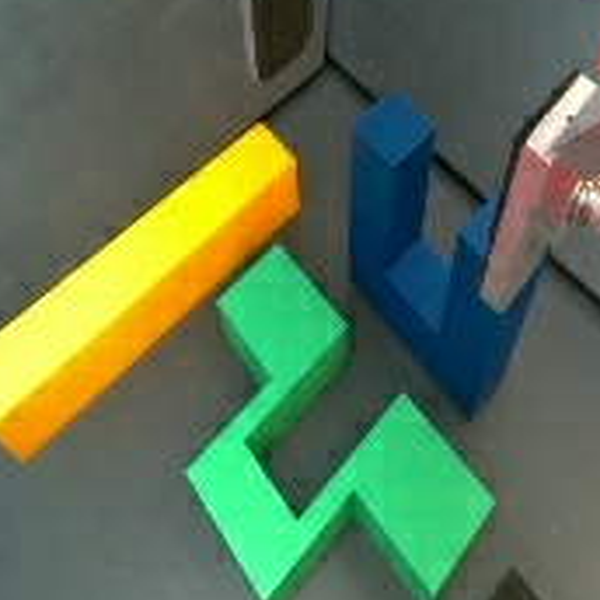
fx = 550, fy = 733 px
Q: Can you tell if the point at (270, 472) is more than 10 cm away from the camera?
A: yep
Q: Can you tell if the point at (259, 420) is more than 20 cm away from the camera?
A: yep
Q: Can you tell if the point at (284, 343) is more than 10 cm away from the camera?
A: yep
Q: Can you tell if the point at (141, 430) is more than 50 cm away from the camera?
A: nope
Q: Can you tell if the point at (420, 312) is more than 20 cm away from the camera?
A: yep
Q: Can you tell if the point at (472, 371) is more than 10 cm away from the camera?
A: yep
